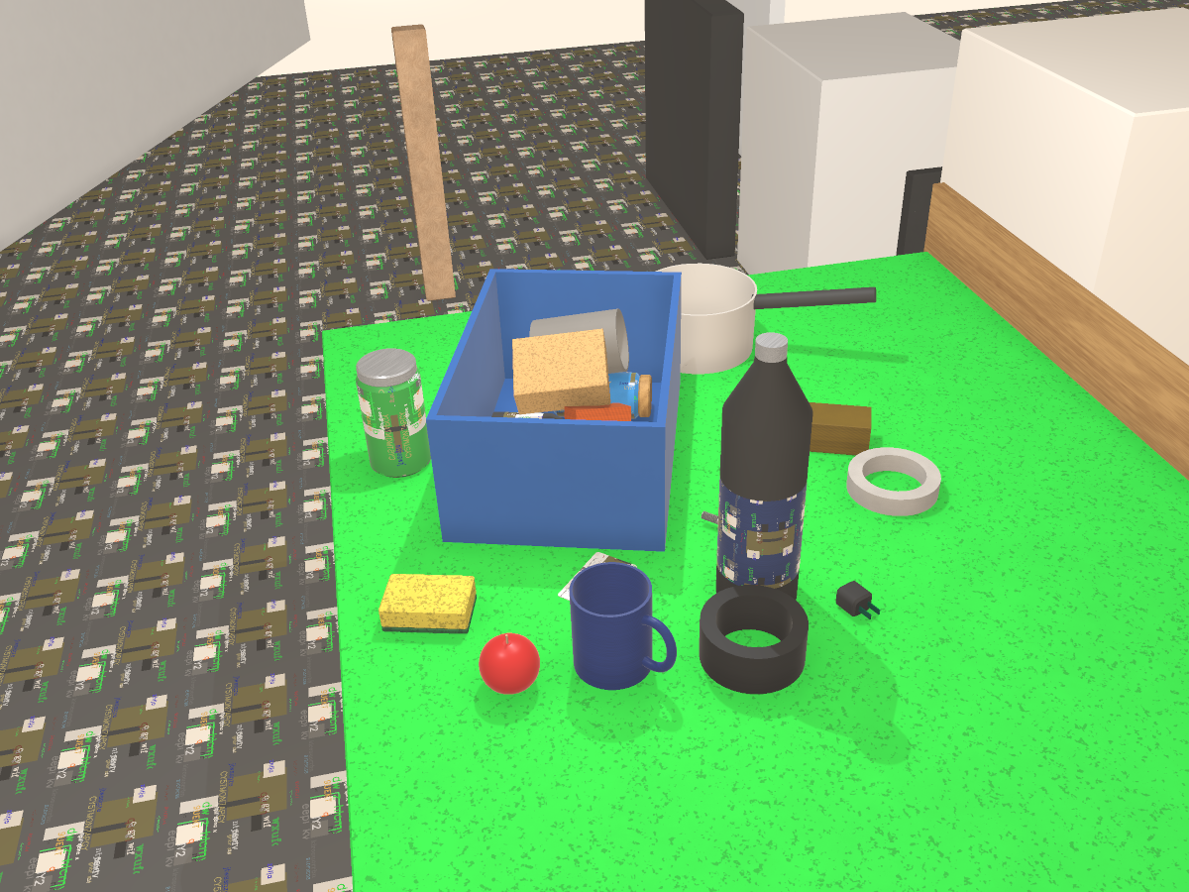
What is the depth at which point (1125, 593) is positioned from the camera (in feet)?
4.006

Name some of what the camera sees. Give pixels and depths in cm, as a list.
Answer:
- charger (855, 600): 119.0 cm
- bottle (763, 474): 110.3 cm

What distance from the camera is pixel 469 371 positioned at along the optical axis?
139.9 cm

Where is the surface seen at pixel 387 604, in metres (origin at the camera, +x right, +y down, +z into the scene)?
(-0.217, 0.166, 1.198)

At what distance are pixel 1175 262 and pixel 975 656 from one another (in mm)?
1105

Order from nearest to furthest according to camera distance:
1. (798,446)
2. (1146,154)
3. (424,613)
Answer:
(798,446), (424,613), (1146,154)

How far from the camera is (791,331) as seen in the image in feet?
5.670

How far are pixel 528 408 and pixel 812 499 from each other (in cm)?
36.0

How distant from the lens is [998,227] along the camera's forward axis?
1.737 metres

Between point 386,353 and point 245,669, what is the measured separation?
96.0cm

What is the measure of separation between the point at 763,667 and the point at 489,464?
0.377 metres

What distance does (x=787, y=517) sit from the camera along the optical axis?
113.8cm

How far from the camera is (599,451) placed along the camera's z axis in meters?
1.236

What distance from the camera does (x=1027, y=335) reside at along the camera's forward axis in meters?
1.682

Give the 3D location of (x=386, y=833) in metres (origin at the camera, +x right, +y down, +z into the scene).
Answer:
(-0.182, 0.339, 0.997)

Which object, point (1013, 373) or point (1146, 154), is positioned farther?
point (1146, 154)

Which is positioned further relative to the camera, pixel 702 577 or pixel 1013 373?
pixel 1013 373

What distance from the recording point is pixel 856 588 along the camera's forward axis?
1.204m
